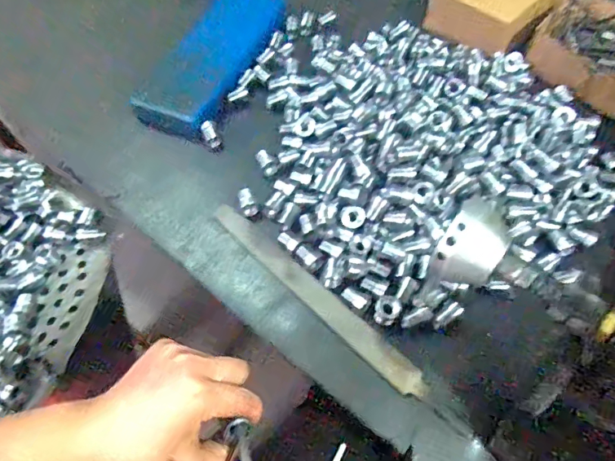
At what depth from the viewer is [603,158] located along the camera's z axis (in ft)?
1.601

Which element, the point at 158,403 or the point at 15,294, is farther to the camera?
the point at 15,294

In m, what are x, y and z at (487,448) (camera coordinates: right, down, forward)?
(0.140, 0.169, 0.353)

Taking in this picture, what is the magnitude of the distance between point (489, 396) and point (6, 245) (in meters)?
0.512

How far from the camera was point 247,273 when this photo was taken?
1.431 feet

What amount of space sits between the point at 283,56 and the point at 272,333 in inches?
14.04

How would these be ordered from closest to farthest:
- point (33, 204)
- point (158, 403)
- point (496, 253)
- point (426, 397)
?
point (496, 253)
point (158, 403)
point (426, 397)
point (33, 204)

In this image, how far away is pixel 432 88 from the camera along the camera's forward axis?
0.531 m

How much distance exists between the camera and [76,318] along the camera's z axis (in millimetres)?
455

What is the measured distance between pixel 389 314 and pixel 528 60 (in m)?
0.389

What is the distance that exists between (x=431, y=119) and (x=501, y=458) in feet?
1.028

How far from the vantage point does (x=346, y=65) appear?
544 mm

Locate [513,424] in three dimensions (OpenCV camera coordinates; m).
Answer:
(0.161, 0.152, 0.355)

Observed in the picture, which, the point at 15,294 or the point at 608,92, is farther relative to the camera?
the point at 608,92

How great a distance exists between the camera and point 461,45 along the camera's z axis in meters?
0.581

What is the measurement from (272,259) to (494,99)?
31.3cm

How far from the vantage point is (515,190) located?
1.445ft

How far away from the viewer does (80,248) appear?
0.515 m

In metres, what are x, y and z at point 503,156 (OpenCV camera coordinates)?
(0.202, -0.076, 0.467)

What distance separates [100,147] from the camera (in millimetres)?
557

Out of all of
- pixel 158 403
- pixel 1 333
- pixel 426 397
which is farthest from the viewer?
pixel 1 333

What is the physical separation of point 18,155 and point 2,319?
8.66 inches

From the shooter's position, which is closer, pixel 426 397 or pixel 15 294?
pixel 426 397
